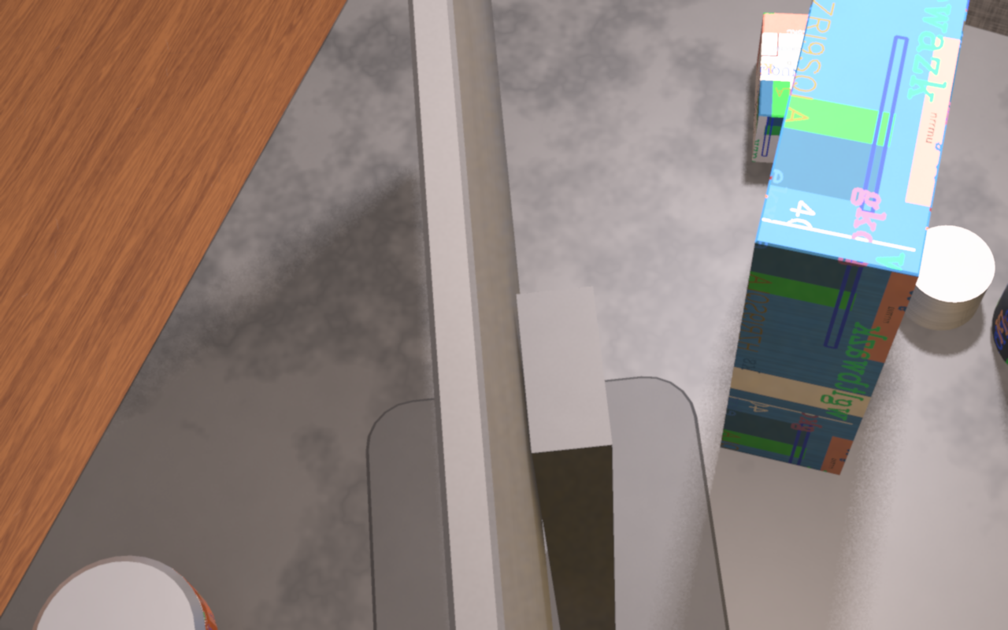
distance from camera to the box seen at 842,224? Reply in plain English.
544 mm, roughly.

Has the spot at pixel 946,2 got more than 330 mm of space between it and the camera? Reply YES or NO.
YES.

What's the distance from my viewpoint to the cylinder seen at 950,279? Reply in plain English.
Somewhere near 735 mm.

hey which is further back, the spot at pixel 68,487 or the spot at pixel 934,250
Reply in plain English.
I think the spot at pixel 68,487.

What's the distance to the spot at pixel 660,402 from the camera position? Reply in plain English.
Looks like 743 mm.

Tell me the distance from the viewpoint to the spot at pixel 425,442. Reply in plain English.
743 mm from the camera.

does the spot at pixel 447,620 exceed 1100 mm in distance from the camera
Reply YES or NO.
NO.

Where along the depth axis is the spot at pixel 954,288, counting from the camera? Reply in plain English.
Depth: 732 mm.

